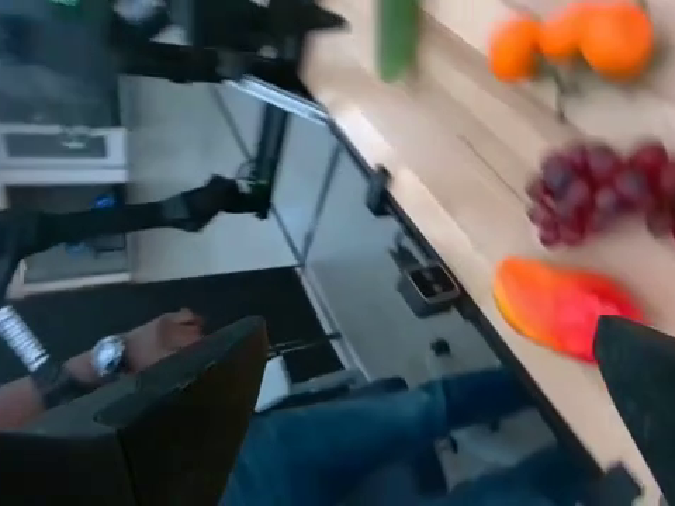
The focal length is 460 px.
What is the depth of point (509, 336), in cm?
41.0
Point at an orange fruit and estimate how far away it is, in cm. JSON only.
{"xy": [513, 40], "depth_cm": 31.6}
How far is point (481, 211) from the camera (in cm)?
41.9
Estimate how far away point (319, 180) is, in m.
2.425
